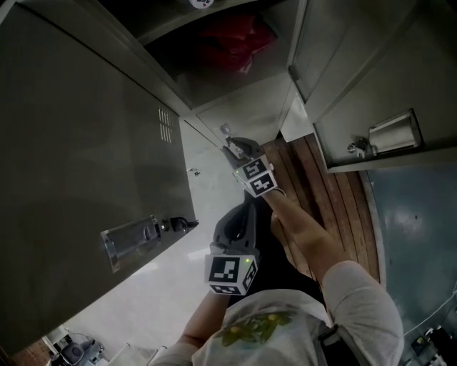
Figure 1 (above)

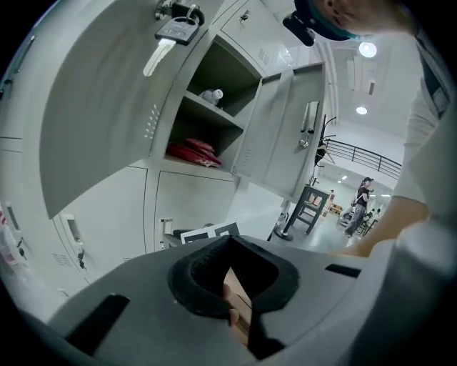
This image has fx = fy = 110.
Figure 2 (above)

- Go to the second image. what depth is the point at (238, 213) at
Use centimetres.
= 46
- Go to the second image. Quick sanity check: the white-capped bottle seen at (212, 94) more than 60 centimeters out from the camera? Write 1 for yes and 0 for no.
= 0
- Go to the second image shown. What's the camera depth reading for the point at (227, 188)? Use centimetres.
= 41
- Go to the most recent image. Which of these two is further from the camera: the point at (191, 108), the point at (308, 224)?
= point at (308, 224)
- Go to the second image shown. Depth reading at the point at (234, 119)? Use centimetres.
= 39
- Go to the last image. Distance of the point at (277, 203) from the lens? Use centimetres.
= 70
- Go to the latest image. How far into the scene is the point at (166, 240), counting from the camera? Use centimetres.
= 21
